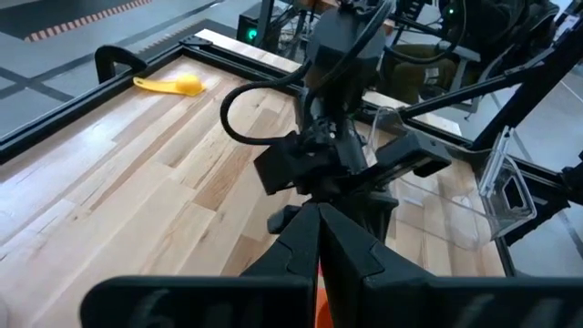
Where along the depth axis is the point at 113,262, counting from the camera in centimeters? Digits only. 32.9
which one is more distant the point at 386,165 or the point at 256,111 point at 256,111
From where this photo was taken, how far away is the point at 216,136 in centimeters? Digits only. 52.9
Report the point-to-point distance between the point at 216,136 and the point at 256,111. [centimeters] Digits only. 12.6
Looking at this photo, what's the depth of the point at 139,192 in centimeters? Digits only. 40.4
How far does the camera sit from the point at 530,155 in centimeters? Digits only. 272.3
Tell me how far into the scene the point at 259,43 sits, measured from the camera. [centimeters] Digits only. 190.3
